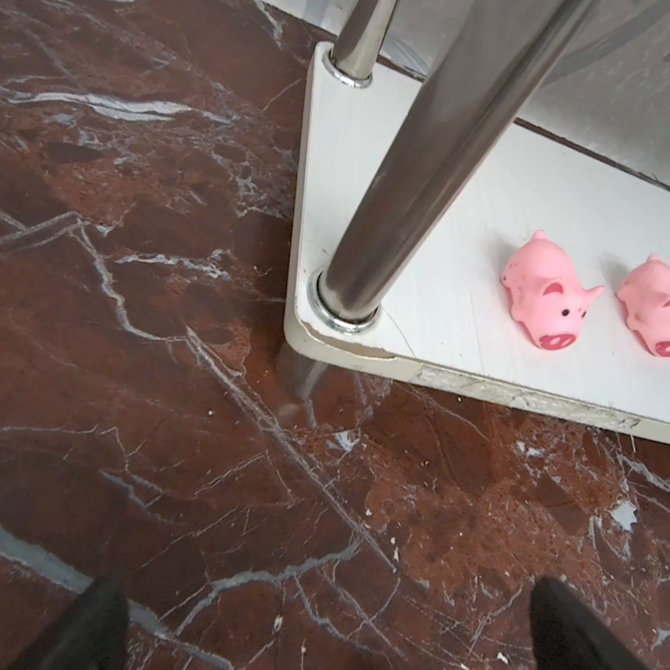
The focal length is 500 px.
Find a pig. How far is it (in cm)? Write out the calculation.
Position in the image: (550, 300)
Endpoints: (509, 260), (581, 326)
Size in the image = √((581 − 509)² + (326 − 260)²) = 98 px
True size ≈ 4.1 cm
Depth = focal length × true size ÷ size in the image = 500 × 4.1 ÷ 98 = 20.9 cm
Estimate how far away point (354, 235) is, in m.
0.169
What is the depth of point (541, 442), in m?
0.288
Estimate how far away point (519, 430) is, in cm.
28.6
